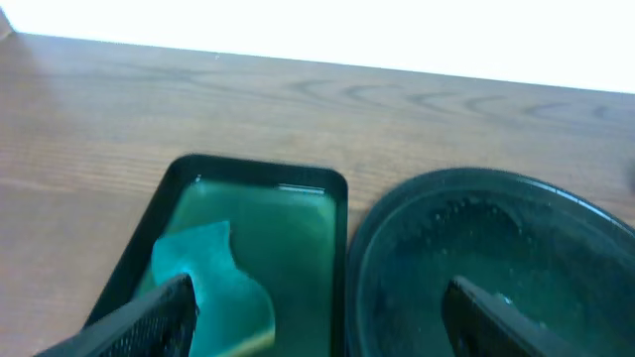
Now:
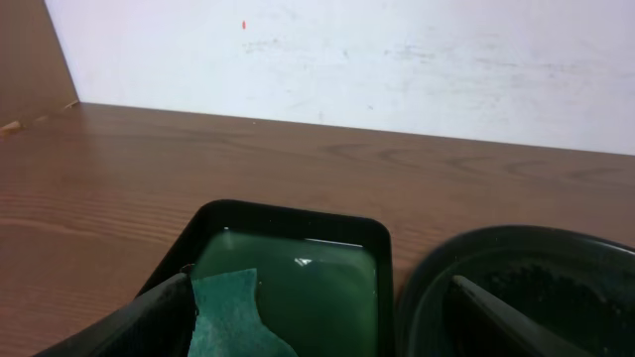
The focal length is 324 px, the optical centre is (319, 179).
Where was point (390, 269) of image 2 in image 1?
[346, 212]
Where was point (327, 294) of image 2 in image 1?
[293, 236]
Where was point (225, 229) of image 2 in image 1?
[198, 179]
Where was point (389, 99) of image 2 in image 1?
[356, 31]
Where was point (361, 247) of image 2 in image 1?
[323, 190]
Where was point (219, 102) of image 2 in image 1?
[177, 33]
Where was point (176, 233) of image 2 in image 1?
[150, 184]
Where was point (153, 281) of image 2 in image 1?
[138, 234]
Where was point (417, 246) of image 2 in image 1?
[373, 188]
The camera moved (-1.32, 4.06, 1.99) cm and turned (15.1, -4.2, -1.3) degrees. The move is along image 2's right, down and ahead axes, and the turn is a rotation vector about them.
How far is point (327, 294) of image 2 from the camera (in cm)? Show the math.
Match in image 1: (293, 236)
Lens distortion: small
Corrected for the turn = (293, 236) rotated by (-15.1, 4.2, 1.3) degrees = (313, 330)
Disparity in y = 330 - 294 = 36 px
Pixels from centre = 330 - 179 = 151 px
Depth = (focal length * move down - pixels from centre * move ahead) / disparity = (324 * 4.06 - 151 * 1.99) / 36 = (1315.44 - 300.49) / 36 = 1014.95 / 36 = 28.2 cm
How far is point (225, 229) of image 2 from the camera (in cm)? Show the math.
Match in image 1: (198, 179)
Lens distortion: small
Corrected for the turn = (198, 179) rotated by (-15.1, 4.2, 1.3) degrees = (220, 263)
Disparity in y = 263 - 229 = 34 px
Pixels from centre = 263 - 179 = 84 px
Depth = (focal length * move down - pixels from centre * move ahead) / disparity = (324 * 4.06 - 84 * 1.99) / 34 = (1315.44 - 167.16) / 34 = 1148.28 / 34 = 33.8 cm
